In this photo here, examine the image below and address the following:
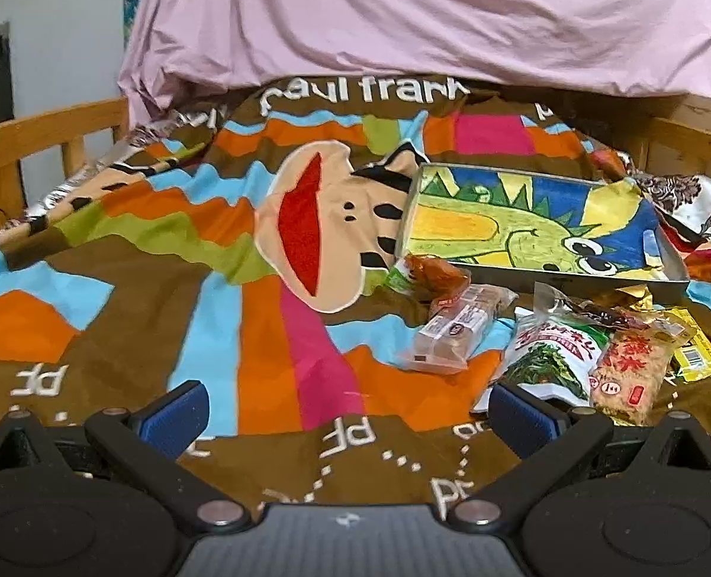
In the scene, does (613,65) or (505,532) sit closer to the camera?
(505,532)

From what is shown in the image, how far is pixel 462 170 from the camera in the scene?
650 mm

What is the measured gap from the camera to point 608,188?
595mm

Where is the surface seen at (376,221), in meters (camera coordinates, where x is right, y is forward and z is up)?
(0.027, 0.567, 0.087)

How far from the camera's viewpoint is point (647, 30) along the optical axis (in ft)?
2.057

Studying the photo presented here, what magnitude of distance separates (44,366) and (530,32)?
2.971 ft

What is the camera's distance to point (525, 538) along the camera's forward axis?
0.169ft

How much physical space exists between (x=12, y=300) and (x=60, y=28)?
4.149ft

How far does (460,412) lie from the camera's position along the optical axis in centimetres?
29.3

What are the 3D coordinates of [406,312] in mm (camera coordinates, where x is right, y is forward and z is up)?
(48, 414, -23)

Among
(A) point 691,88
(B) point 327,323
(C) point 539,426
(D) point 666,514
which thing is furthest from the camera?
(A) point 691,88

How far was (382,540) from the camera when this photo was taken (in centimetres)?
5.4

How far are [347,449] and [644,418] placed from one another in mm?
212

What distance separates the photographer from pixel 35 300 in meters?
0.252

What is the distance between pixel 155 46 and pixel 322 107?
0.426 metres

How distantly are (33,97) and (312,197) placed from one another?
3.923ft

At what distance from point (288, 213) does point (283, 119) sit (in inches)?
9.30

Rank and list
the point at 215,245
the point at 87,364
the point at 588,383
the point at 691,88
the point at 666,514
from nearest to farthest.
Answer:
the point at 666,514
the point at 87,364
the point at 588,383
the point at 215,245
the point at 691,88

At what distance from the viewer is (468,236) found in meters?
0.556

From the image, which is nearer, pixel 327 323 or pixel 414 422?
pixel 414 422

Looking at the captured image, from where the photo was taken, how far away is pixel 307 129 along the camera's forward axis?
668 millimetres

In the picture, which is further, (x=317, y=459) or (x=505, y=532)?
(x=317, y=459)

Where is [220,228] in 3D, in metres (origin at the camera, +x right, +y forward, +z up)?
(-0.154, 0.483, 0.068)
